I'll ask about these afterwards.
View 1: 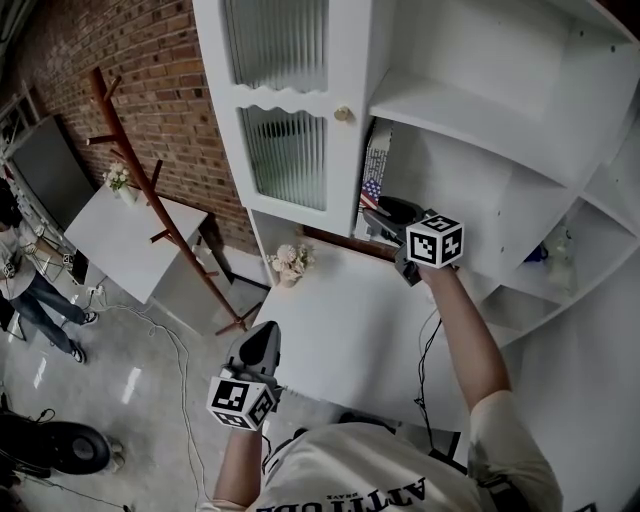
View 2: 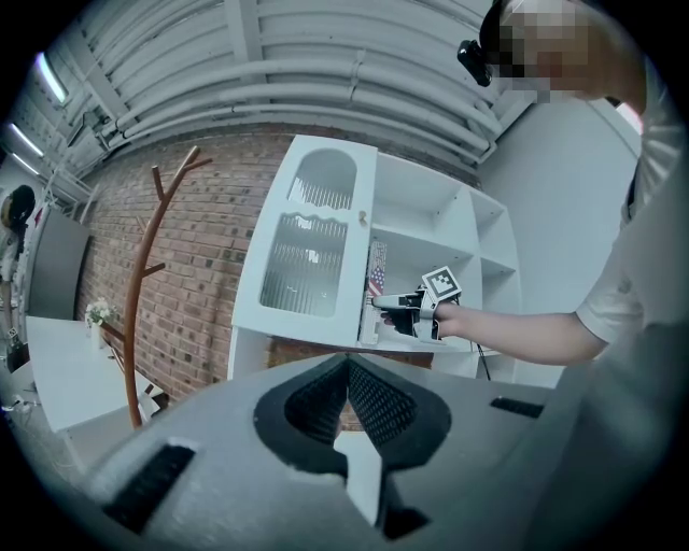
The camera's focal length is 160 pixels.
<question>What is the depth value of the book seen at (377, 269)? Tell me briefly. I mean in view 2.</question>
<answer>It's 0.400 m away.</answer>
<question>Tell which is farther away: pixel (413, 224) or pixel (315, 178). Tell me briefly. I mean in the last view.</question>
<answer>I think pixel (413, 224).</answer>
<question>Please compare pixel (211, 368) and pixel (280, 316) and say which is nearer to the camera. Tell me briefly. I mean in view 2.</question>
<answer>Pixel (280, 316), I think.</answer>
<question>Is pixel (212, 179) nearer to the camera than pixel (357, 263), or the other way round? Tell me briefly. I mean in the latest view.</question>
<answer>Closer: pixel (357, 263)</answer>
